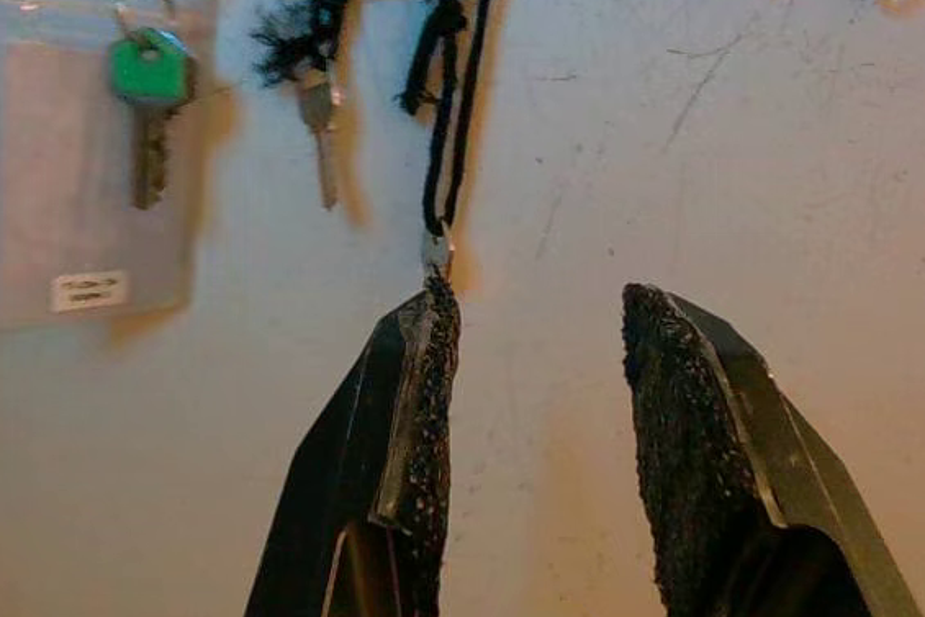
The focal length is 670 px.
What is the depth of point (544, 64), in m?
0.199
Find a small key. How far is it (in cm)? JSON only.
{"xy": [153, 66], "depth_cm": 17.8}
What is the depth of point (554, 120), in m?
0.202
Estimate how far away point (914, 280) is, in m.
0.214
